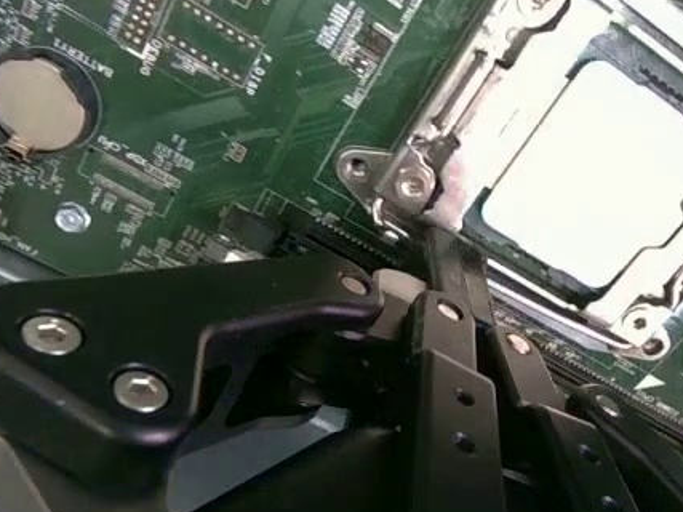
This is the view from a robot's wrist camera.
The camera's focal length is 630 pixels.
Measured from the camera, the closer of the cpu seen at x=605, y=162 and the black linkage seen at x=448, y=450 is the black linkage.
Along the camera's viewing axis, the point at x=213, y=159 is 15 cm out.
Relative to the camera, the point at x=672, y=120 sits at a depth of 14 cm.
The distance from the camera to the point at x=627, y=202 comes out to 14 cm.
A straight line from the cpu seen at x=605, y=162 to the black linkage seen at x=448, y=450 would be 9 cm long.
